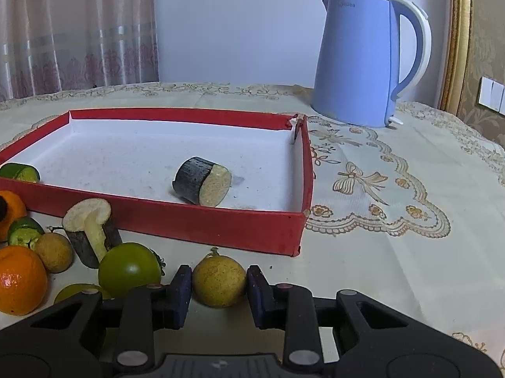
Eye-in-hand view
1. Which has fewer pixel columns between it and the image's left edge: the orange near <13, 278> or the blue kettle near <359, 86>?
the orange
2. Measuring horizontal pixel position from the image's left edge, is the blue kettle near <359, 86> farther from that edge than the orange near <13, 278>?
yes
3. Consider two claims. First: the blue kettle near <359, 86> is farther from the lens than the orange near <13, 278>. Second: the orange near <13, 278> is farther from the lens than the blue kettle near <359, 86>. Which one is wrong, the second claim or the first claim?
the second claim
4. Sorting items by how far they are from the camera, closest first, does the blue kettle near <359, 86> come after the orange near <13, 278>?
yes
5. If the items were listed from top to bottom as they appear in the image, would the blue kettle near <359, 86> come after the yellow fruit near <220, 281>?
no
